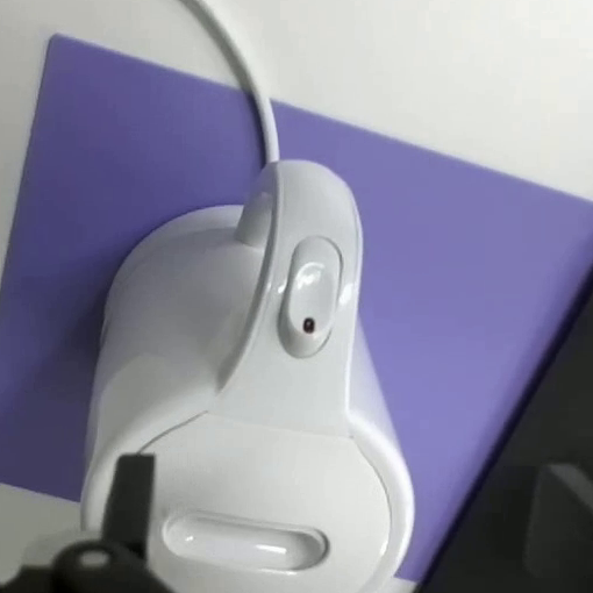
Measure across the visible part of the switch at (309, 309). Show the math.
Actual span ~ 4.0 cm
Edges: (299, 358), (324, 238)
Span in the image = sqrt((324 - 299)**2 + (358 - 238)**2) = 123 px
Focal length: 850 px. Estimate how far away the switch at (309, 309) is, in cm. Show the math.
Depth = focal length * actual span / span in the image = 850 * 4.0 / 123 = 27.6 cm
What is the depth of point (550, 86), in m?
0.403
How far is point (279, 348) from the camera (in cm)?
27.9
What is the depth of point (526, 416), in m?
0.489
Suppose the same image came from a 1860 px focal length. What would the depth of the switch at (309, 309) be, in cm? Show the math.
Depth = focal length * actual span / span in the image = 1860 * 4.0 / 123 = 60.5 cm
